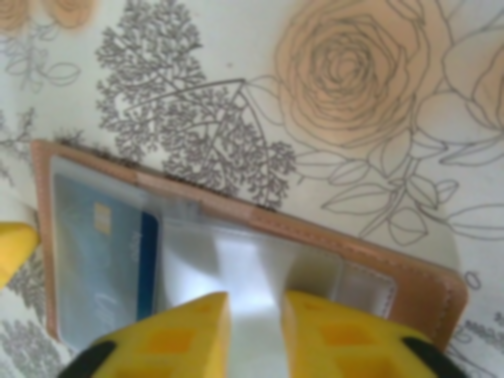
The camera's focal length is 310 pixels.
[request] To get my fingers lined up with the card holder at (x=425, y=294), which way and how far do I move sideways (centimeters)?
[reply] Right: 4.2 cm
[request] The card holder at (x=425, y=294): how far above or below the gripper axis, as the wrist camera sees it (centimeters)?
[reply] Up: 1.5 cm
